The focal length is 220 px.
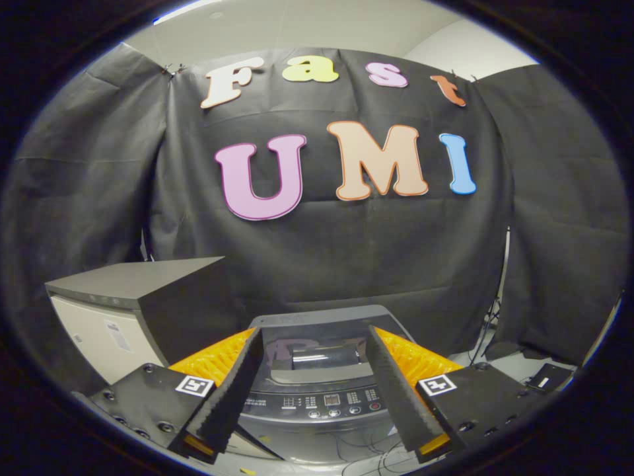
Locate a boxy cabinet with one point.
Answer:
(117, 311)

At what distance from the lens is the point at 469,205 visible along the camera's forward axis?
68.1 cm

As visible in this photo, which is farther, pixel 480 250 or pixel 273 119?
pixel 480 250

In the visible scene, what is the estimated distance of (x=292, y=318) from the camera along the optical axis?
53.8cm

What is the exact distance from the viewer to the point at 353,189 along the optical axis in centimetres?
64.0

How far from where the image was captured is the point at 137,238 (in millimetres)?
555

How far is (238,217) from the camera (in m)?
0.67

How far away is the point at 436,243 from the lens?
68.4 centimetres

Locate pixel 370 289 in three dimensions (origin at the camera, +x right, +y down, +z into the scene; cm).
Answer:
(17.8, 19.6, 69.1)

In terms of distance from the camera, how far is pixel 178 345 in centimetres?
20.4

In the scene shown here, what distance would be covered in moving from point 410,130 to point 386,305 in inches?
28.33

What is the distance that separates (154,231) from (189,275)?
1.698 ft

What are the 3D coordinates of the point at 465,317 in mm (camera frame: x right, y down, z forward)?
(660, 398, 733)

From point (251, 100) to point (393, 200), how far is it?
0.66m

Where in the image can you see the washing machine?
(316, 404)

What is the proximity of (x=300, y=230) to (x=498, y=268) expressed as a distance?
894 mm

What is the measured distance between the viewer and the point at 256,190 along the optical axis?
0.66 m

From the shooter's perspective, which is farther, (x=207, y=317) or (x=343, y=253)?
(x=343, y=253)

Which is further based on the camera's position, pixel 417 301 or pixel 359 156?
pixel 417 301
